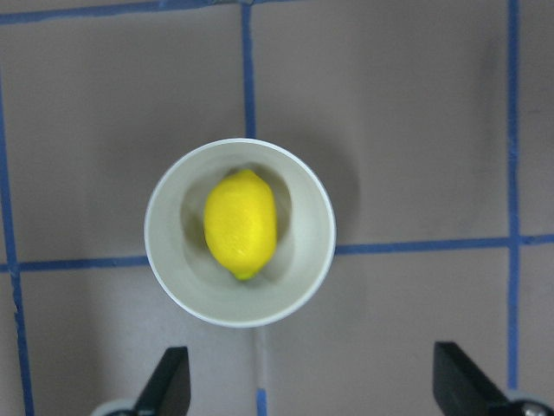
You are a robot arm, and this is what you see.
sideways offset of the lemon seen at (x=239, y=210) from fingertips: 2 in left
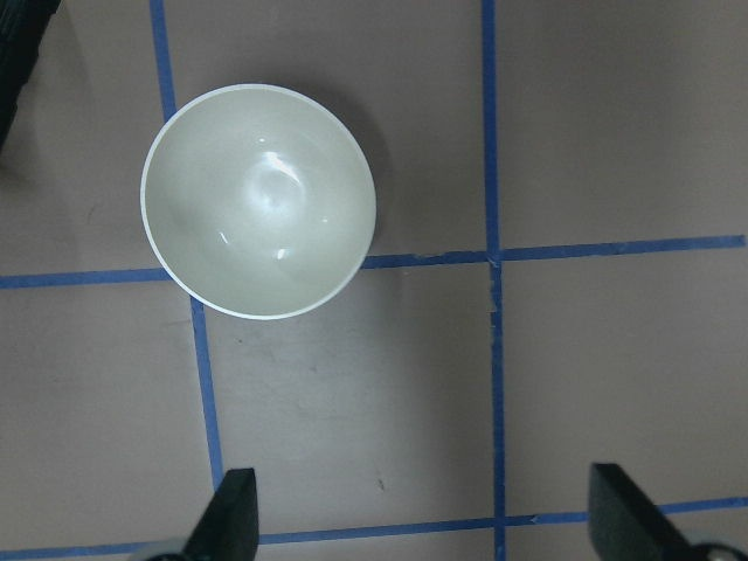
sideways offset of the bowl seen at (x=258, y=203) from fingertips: 4 in left
